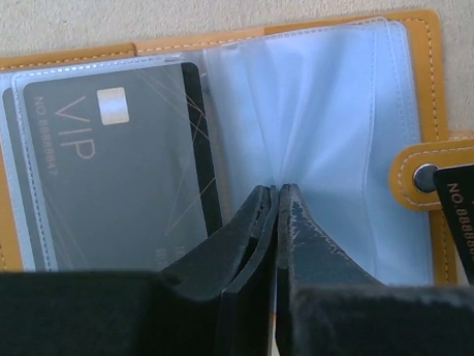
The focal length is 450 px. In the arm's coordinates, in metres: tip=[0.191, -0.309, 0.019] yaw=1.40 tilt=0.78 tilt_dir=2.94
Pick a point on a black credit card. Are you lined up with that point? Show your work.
Black credit card: pixel (126, 202)
Where the gripper would land if it went straight down: (278, 191)
Gap right in the picture ≈ -0.049 m
Gap up in the picture ≈ 0.000 m
Picture right, in the arm's axes = (cos(yaw), sin(yaw)) = (cos(1.40), sin(1.40)) = (0.170, 0.985)
Picture up, in the arm's axes = (-sin(yaw), cos(yaw)) = (-0.985, 0.170)
Move = gap right × picture right + gap up × picture up = -0.049 × (0.170, 0.985) + 0.000 × (-0.985, 0.170) = (-0.008, -0.048) m
Target = tip + move = (0.191, -0.309) + (-0.008, -0.048) = (0.183, -0.357) m
Distance to move = √((-0.008)² + (-0.048)²) = 0.049 m
Lined up (within 0.02 m)? 0.049 ≥ 0.02, so no
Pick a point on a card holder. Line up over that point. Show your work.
Card holder: pixel (409, 257)
Where the gripper would land if it went straight down: (278, 191)
Gap right in the picture ≈ 0.045 m
Gap up in the picture ≈ -0.022 m
Picture right, in the arm's axes = (cos(yaw), sin(yaw)) = (cos(1.40), sin(1.40)) = (0.170, 0.985)
Picture up, in the arm's axes = (-sin(yaw), cos(yaw)) = (-0.985, 0.170)
Move = gap right × picture right + gap up × picture up = 0.045 × (0.170, 0.985) + (-0.022) × (-0.985, 0.170) = (0.029, 0.041) m
Target = tip + move = (0.191, -0.309) + (0.029, 0.041) = (0.220, -0.268) m
Distance to move = √(0.029² + 0.041²) = 0.050 m
Lined up already (within 0.02 m)? 0.050 ≥ 0.02, so no
